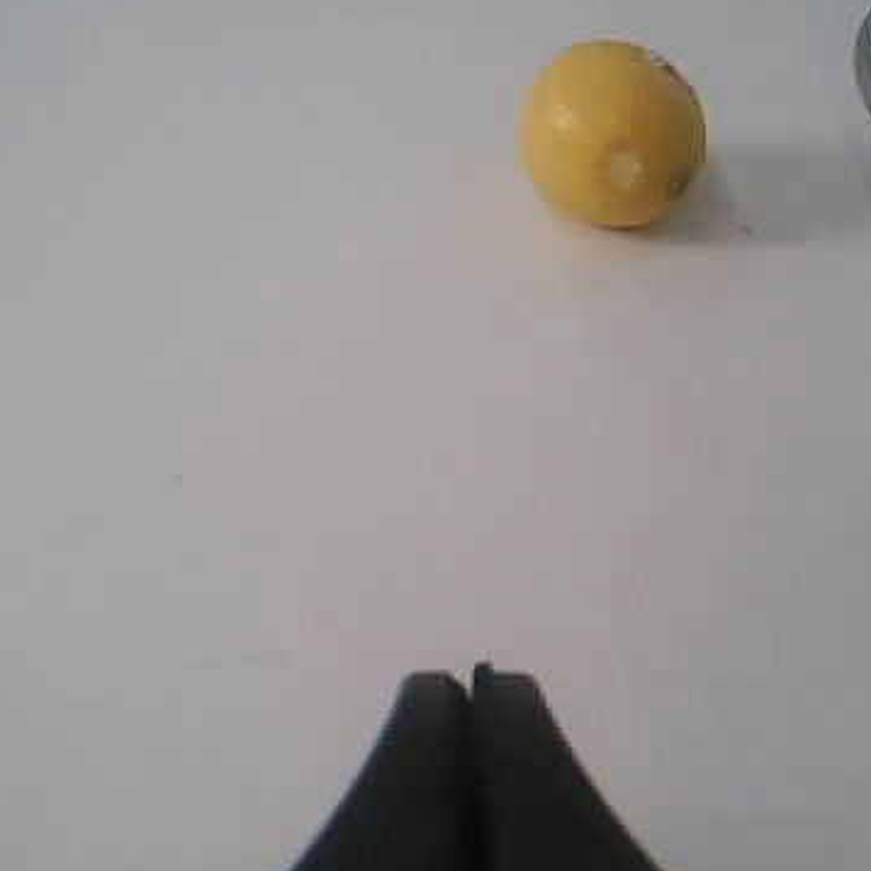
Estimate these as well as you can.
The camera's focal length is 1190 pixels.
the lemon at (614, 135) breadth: 0.06 metres.
